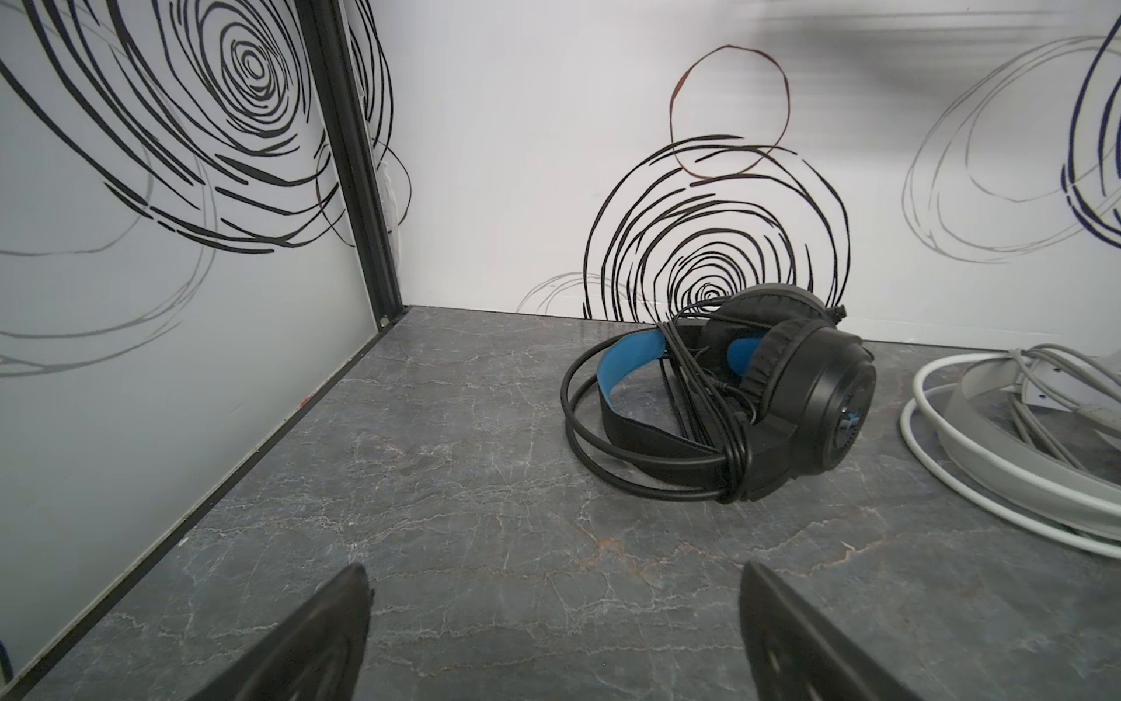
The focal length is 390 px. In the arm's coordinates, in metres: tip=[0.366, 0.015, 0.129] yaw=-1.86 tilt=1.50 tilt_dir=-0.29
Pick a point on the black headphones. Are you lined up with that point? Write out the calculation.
Black headphones: pixel (813, 395)
Going straight down, the gripper lands: below the image
Error right in the image ≈ 0.157 m
Error up in the image ≈ 0.134 m
Image right, in the arm's axes = (cos(yaw), sin(yaw)) = (cos(-1.86), sin(-1.86)) = (-0.285, -0.958)
Image up, in the arm's axes = (-sin(yaw), cos(yaw)) = (0.958, -0.285)
Move = error right · image right + error up · image up = 0.157 · (-0.285, -0.958) + 0.134 · (0.958, -0.285) = (0.084, -0.189) m
New position = tip + move = (0.366, 0.015) + (0.084, -0.189) = (0.450, -0.174) m
Length of the move = √(0.084² + (-0.189)²) = 0.207 m
Lined up (within 0.02 m)? 0.207 ≥ 0.02, so no
